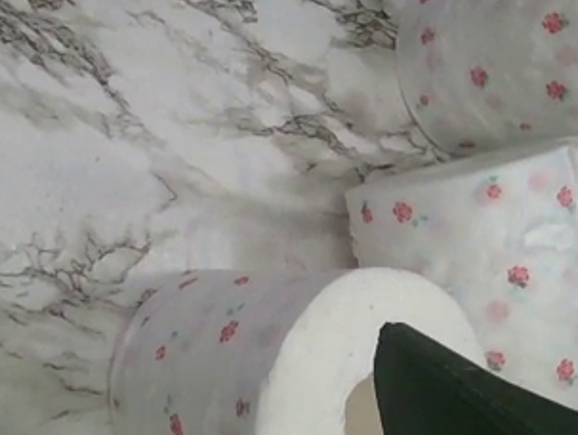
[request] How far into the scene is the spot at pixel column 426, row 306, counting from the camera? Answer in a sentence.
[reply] It's about 27.6 centimeters away.
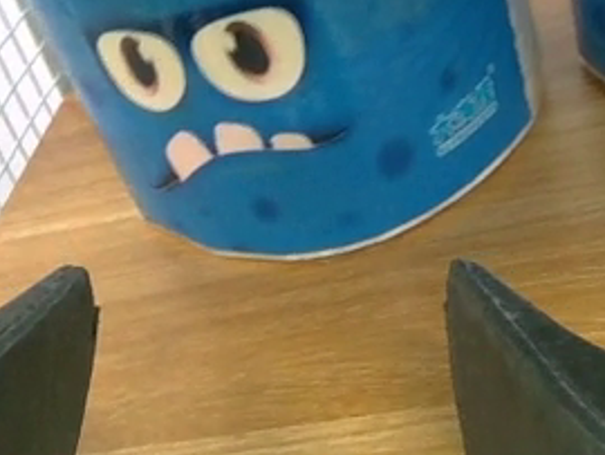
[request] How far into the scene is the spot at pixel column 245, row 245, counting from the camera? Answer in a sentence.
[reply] It's about 19.6 centimeters away.
